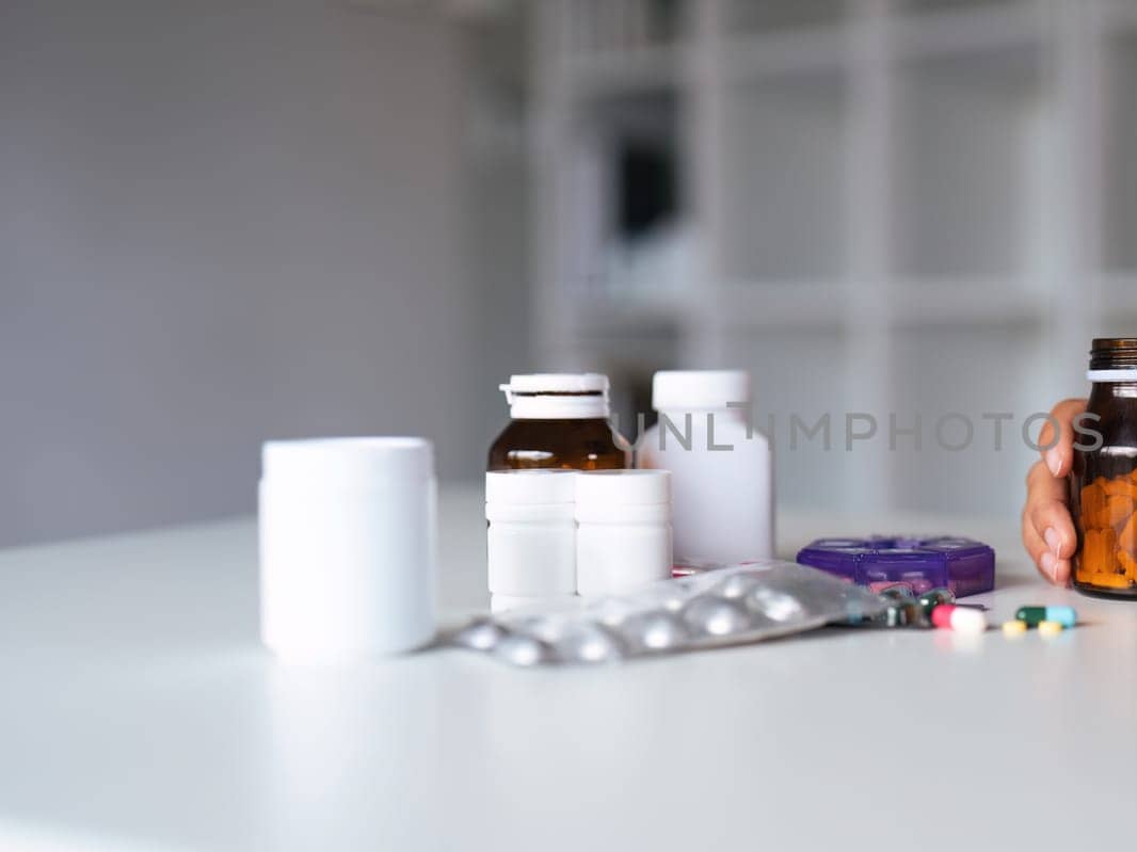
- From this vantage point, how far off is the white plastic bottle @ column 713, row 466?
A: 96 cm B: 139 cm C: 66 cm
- A
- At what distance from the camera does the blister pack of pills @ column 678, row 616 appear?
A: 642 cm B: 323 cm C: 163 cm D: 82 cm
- D
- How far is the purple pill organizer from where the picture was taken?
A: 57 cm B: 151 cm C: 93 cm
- C
